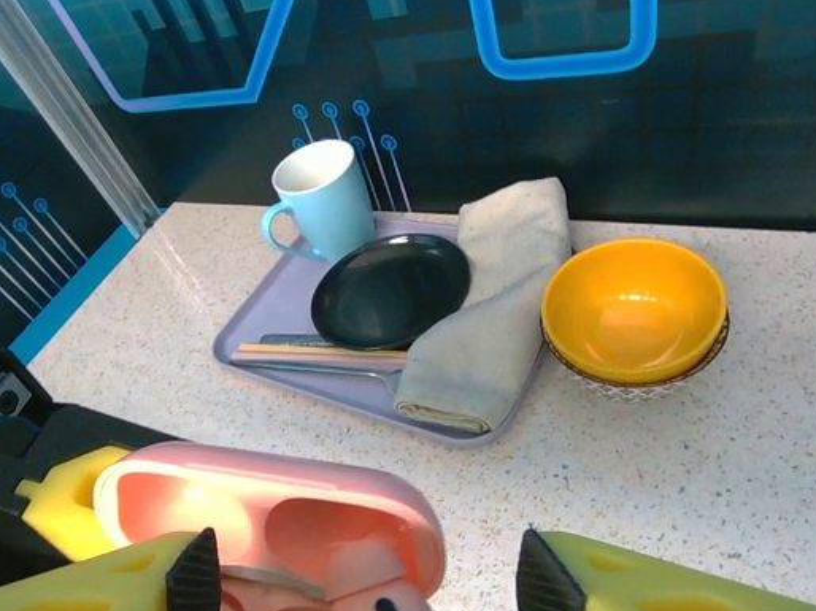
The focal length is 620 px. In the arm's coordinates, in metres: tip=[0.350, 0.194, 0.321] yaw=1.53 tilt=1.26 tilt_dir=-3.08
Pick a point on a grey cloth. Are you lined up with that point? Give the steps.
Grey cloth: pixel (491, 302)
Spot straight below the gripper: (388, 591)
Offset right in the picture: about 0.022 m
Offset up in the picture: about 0.320 m
Picture right, in the arm's axes = (cos(yaw), sin(yaw)) = (cos(1.53), sin(1.53)) = (0.041, 0.999)
Picture up, in the arm's axes = (-sin(yaw), cos(yaw)) = (-0.999, 0.041)
Move = offset right * picture right + offset up * picture up = 0.022 * (0.041, 0.999) + 0.320 * (-0.999, 0.041) = (-0.319, 0.035) m
Target = tip + move = (0.350, 0.194) + (-0.319, 0.035) = (0.031, 0.229) m
Distance to move = sqrt((-0.319)^2 + 0.035^2) = 0.321 m
Lined up (within 0.02 m)? 0.321 >= 0.02, so no
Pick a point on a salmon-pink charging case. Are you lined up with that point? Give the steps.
Salmon-pink charging case: pixel (273, 500)
Spot straight below the gripper: (388, 591)
Offset right in the picture: about -0.018 m
Offset up in the picture: about 0.014 m
Picture right, in the arm's axes = (cos(yaw), sin(yaw)) = (cos(1.53), sin(1.53)) = (0.041, 0.999)
Picture up, in the arm's axes = (-sin(yaw), cos(yaw)) = (-0.999, 0.041)
Move = offset right * picture right + offset up * picture up = -0.018 * (0.041, 0.999) + 0.014 * (-0.999, 0.041) = (-0.015, -0.017) m
Target = tip + move = (0.350, 0.194) + (-0.015, -0.017) = (0.335, 0.177) m
Distance to move = sqrt((-0.015)^2 + (-0.017)^2) = 0.023 m
Lined up (within 0.02 m)? 0.023 >= 0.02, so no
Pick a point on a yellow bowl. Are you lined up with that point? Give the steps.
Yellow bowl: pixel (637, 310)
Spot straight below the gripper: (388, 591)
Offset right in the picture: about 0.121 m
Offset up in the picture: about 0.281 m
Picture right, in the arm's axes = (cos(yaw), sin(yaw)) = (cos(1.53), sin(1.53)) = (0.041, 0.999)
Picture up, in the arm's axes = (-sin(yaw), cos(yaw)) = (-0.999, 0.041)
Move = offset right * picture right + offset up * picture up = 0.121 * (0.041, 0.999) + 0.281 * (-0.999, 0.041) = (-0.276, 0.132) m
Target = tip + move = (0.350, 0.194) + (-0.276, 0.132) = (0.074, 0.326) m
Distance to move = sqrt((-0.276)^2 + 0.132^2) = 0.306 m
Lined up (within 0.02 m)? 0.306 >= 0.02, so no
